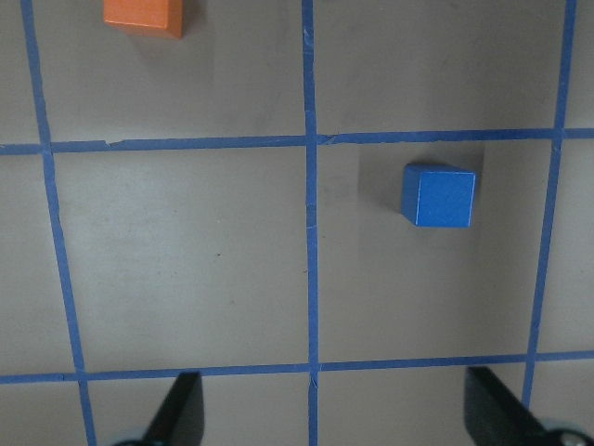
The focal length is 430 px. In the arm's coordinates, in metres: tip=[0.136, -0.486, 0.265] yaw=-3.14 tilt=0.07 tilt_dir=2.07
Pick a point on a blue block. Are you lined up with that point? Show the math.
Blue block: pixel (438, 190)
Spot straight below the gripper: (302, 234)
Gap right in the picture: about 0.116 m
Gap up in the picture: about 0.045 m
Picture right, in the arm's axes = (cos(yaw), sin(yaw)) = (cos(-3.14), sin(-3.14)) = (-1.000, -0.002)
Picture up, in the arm's axes = (-sin(yaw), cos(yaw)) = (0.002, -1.000)
Move = gap right * picture right + gap up * picture up = 0.116 * (-1.000, -0.002) + 0.045 * (0.002, -1.000) = (-0.116, -0.045) m
New position = tip + move = (0.136, -0.486) + (-0.116, -0.045) = (0.020, -0.531) m
Length of the move = sqrt((-0.116)^2 + (-0.045)^2) = 0.124 m
Lined up (within 0.02 m)? 0.124 >= 0.02, so no
